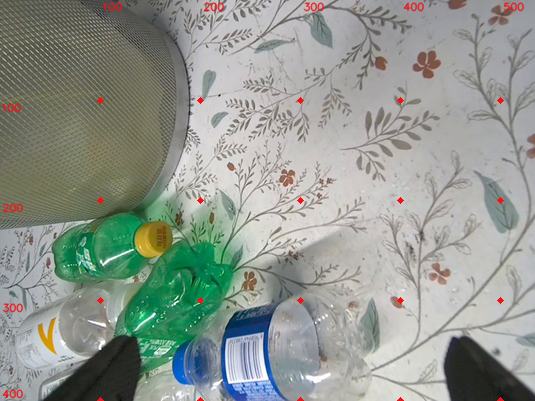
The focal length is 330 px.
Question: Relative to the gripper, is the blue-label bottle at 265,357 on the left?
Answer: yes

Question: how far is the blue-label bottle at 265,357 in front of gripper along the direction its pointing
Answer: Estimated 65 millimeters.

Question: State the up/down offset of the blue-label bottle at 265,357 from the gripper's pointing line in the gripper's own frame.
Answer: Just 95 millimeters down.

